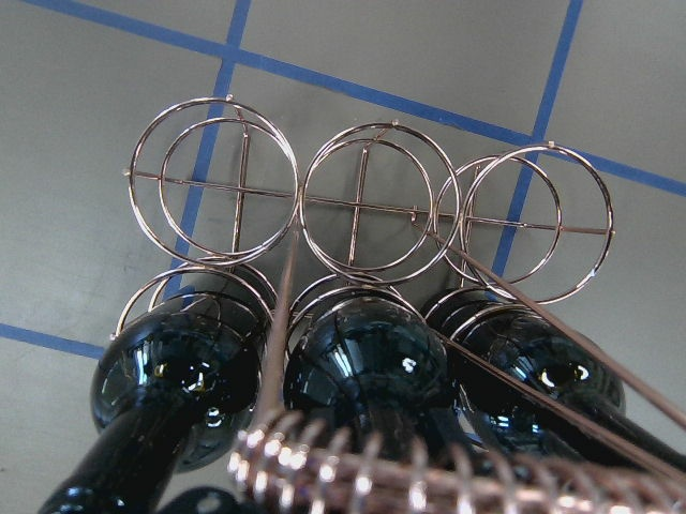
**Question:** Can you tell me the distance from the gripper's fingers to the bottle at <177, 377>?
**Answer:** Around 88 mm to the bottle at <177, 377>.

